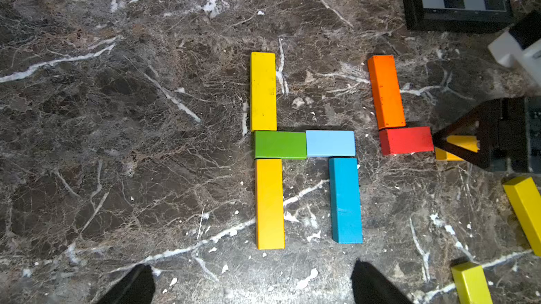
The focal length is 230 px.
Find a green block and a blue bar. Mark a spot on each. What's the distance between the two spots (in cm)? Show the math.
Green block: pixel (276, 144), depth: about 26.7 cm
Blue bar: pixel (344, 177), depth: about 27.2 cm
Offset in the image plane: about 8.7 cm
Depth offset = 27.2 - 26.7 = 0.5 cm
Total distance = sqrt(offset in the image plane^2 + depth offset^2) = sqrt(8.7^2 + 0.5^2) = 8.7 cm
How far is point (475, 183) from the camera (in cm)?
30.9
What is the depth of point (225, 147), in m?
0.276
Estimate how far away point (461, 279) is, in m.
0.275
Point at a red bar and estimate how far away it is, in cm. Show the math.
Pixel: (399, 140)
Opposite edges: (380, 142), (431, 137)
Span in the image = sqrt((431 - 380)^2 + (142 - 137)^2) = 51 px
Real span: about 6.5 cm
Distance = focal length * real span / span in the image = 230 * 6.5 / 51 = 29.3 cm
